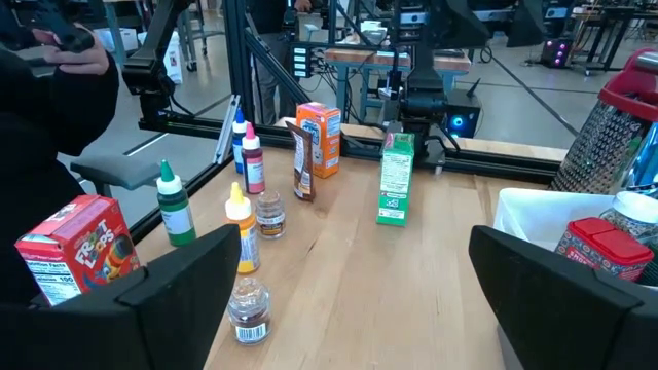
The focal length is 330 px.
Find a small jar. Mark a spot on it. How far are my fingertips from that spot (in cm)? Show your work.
Where the fingertips would meet: pixel (359, 239), depth ≈ 10.9 cm
Small jar: pixel (250, 317), depth ≈ 30.7 cm
Forward = object depth - fingertip depth = 30.7 - 10.9 = 19.8 cm
Right of the fingertips ≈ -8.1 cm
Down from the fingertips ≈ 10.5 cm
Straight-line distance = √(forward² + right² + down²) = √(19.8² + (-8.1)² + 10.5²) = 23.8 cm
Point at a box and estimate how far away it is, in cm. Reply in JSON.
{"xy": [76, 250], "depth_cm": 28.2}
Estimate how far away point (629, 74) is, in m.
0.46
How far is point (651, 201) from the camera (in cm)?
35.6
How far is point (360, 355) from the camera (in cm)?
32.1
